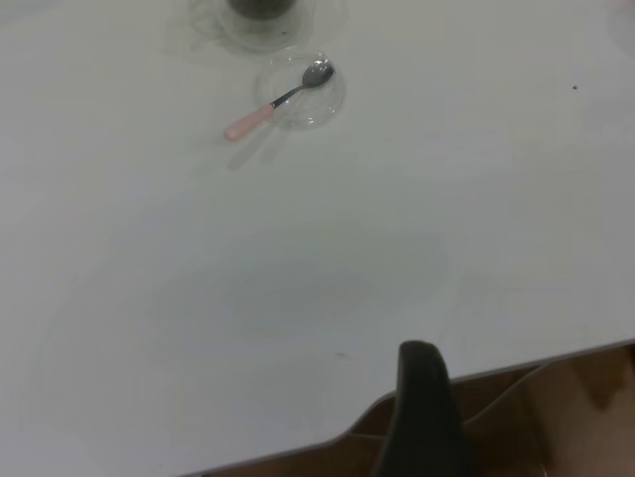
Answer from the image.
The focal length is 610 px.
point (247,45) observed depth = 616 millimeters
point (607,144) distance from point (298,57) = 303 millimeters
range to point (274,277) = 510 millimeters
